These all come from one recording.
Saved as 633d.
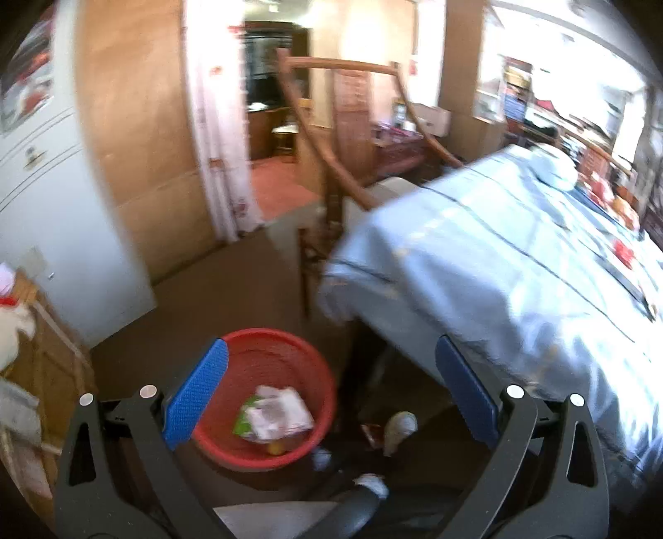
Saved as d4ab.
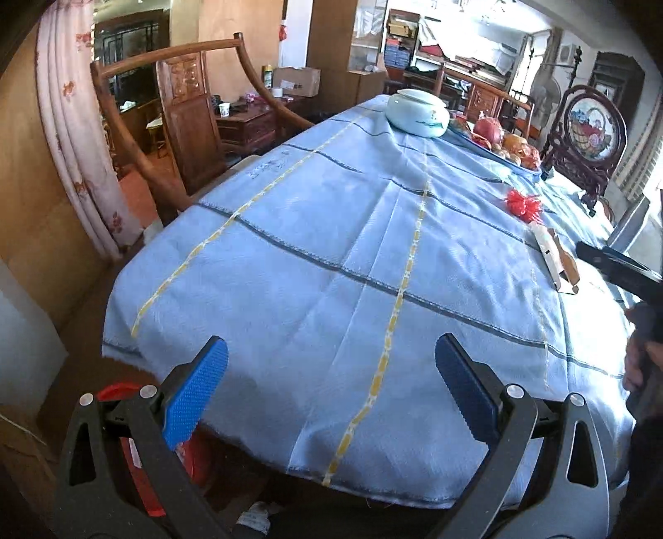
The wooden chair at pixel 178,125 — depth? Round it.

55 cm

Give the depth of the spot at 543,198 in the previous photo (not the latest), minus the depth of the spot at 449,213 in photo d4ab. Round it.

7 cm

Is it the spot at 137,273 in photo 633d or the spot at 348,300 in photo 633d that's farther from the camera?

the spot at 137,273 in photo 633d

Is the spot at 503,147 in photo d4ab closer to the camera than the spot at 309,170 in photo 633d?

yes

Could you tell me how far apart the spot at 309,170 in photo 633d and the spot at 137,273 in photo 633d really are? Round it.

174 cm

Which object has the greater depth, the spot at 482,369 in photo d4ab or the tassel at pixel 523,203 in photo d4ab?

the tassel at pixel 523,203 in photo d4ab

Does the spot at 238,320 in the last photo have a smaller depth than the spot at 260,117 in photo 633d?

yes

